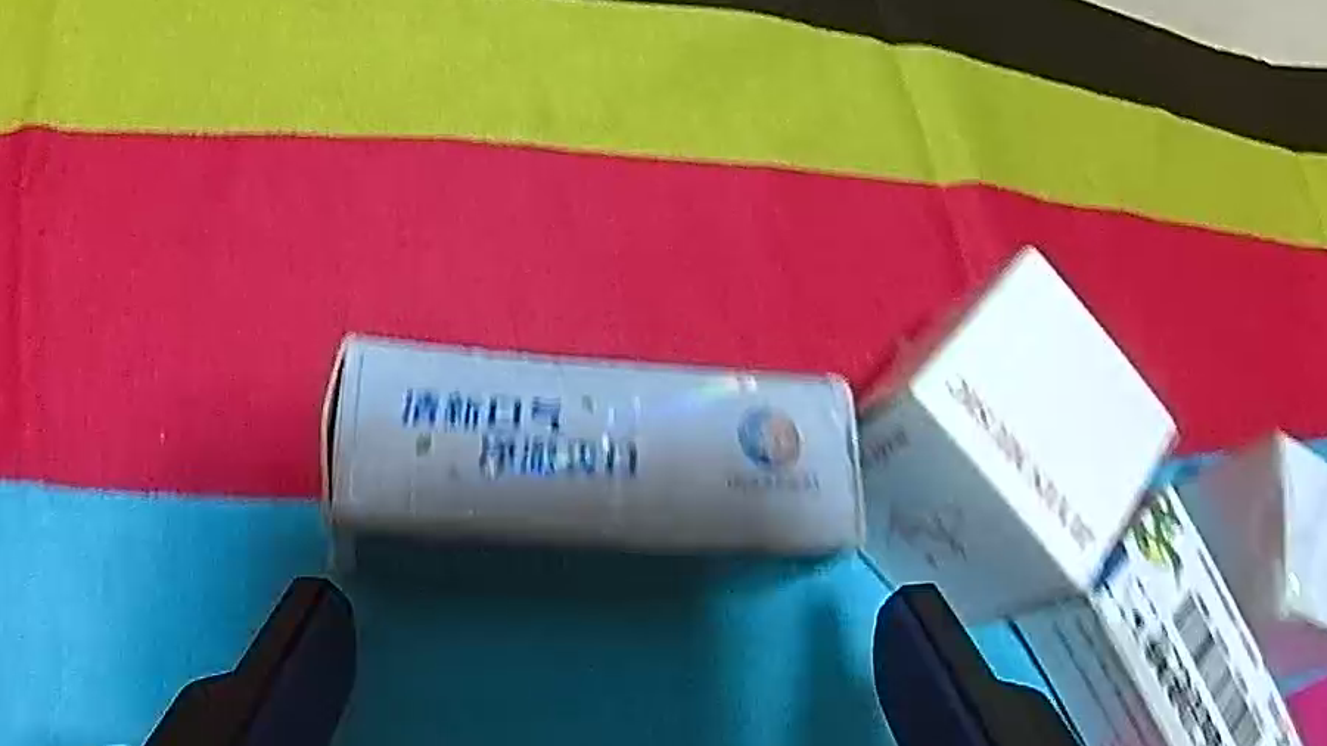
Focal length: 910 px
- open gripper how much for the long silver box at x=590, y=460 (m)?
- It measures about 0.024 meters.
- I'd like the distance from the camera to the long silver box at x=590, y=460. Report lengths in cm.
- I'd say 11.0 centimeters.
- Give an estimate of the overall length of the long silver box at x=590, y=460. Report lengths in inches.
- Somewhere around 2.8 inches.
